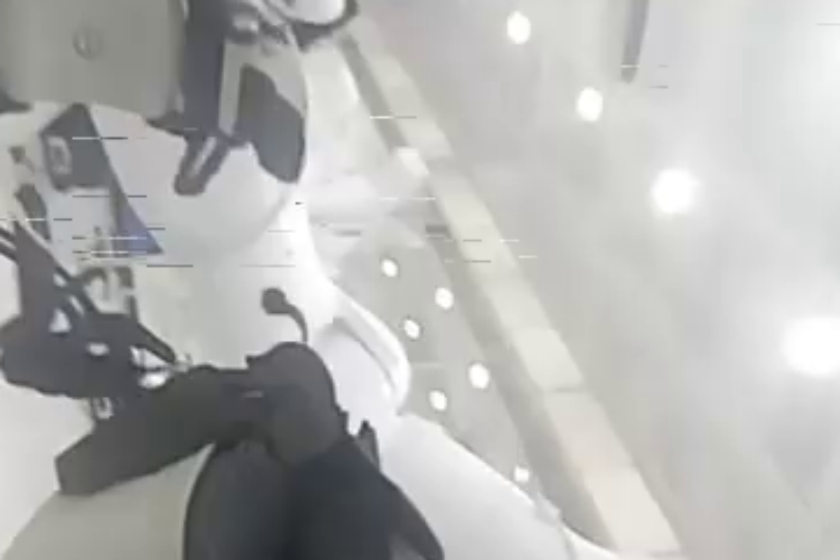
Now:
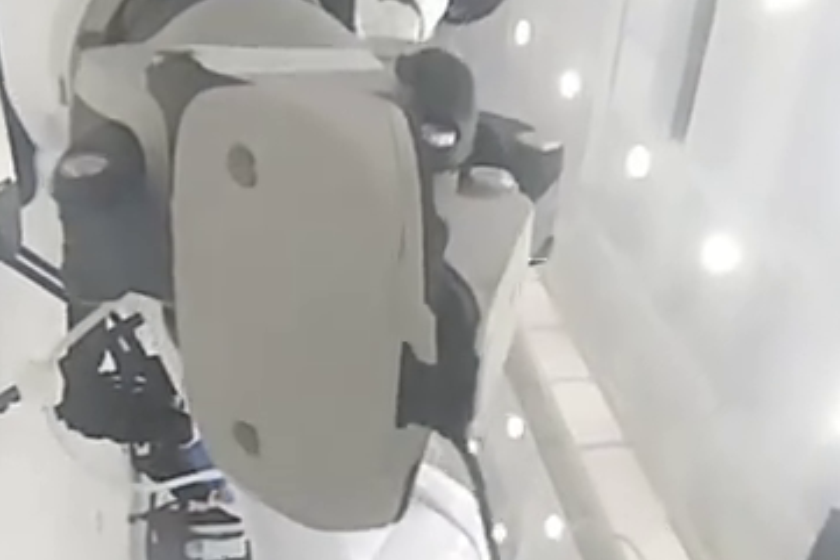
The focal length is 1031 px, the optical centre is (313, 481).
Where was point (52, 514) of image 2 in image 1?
[13, 471]
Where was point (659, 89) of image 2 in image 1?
[607, 29]
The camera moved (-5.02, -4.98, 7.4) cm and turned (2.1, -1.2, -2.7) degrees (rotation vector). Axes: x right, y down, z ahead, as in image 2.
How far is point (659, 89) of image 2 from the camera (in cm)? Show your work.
Match in image 1: (607, 29)
Lens distortion: small
With the camera's turn undone = (607, 29) rotated by (-2.1, 1.2, 2.7) degrees = (646, 85)
Disparity in x = 646 − 659 = -13 px
Pixels from centre = 646 − 313 = 333 px
Depth = (focal length × move right − pixels from centre × move ahead) / disparity = (1031 × (-5.02) − 333 × 7.4) / (-13) = (-5175.62 − 2464.2) / (-13) = -7639.82 / (-13) = 587.7 cm
